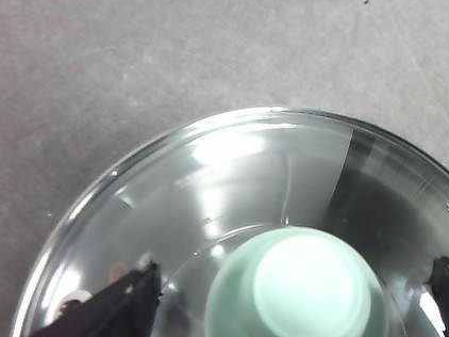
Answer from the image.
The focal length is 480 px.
The side of the gripper that the lid @ (233, 176) is on is the left.
The distance from the camera to the lid @ (233, 176) comes out to 18.5 cm.
